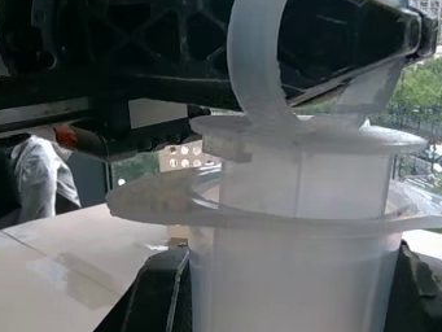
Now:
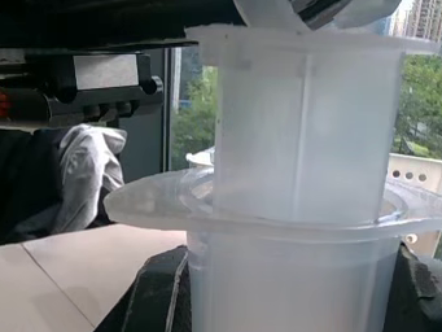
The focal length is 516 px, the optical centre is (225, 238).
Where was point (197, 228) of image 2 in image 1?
moved
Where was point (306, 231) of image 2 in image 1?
moved
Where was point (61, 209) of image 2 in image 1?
[21, 213]
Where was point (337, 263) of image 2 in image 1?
moved
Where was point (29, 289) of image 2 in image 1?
[13, 259]
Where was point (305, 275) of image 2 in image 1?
moved
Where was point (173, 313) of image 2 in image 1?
on the gripper
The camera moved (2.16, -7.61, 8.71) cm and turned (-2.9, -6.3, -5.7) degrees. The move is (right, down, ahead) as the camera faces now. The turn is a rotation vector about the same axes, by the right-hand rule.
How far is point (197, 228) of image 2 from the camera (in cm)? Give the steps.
Match in image 1: it moved, so can't triangulate
Depth ≈ 8.1 cm
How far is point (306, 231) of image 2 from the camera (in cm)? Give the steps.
Match in image 1: it moved, so can't triangulate
Depth ≈ 7.5 cm
